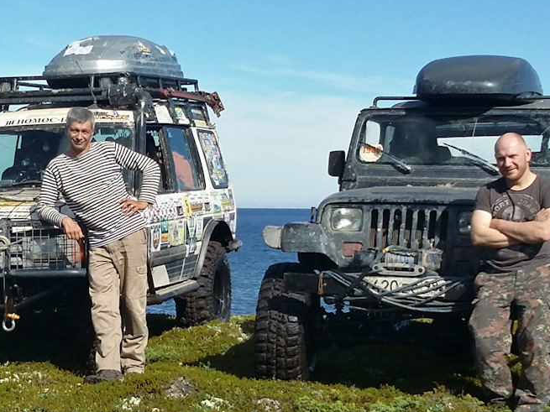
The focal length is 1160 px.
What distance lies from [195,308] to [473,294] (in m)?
4.40

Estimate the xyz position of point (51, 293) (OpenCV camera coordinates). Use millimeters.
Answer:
(-1818, 713, 9324)

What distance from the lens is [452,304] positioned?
27.2ft

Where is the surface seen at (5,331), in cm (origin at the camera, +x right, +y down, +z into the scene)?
(-247, 116, 1046)

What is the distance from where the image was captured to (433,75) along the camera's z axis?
10247mm

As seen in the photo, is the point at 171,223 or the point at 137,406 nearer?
the point at 137,406

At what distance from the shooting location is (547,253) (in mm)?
8072

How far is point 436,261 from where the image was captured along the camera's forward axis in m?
8.58

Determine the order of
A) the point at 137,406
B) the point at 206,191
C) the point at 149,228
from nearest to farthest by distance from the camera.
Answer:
the point at 137,406, the point at 149,228, the point at 206,191

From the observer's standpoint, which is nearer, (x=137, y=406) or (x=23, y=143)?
(x=137, y=406)

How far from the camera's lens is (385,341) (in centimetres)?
893

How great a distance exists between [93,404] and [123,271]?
1.39 meters

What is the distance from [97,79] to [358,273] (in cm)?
411

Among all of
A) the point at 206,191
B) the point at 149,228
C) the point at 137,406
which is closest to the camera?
the point at 137,406

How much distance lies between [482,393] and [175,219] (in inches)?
131

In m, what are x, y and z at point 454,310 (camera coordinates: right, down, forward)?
(1.24, 0.73, 8.31)

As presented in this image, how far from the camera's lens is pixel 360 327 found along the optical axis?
29.5 ft

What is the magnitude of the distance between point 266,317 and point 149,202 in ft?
4.24

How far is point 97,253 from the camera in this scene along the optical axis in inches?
350

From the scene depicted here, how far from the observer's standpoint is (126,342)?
9.22 meters

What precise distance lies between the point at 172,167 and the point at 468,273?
350 cm

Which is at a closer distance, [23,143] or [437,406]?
[437,406]

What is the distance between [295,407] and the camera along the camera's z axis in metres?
7.85
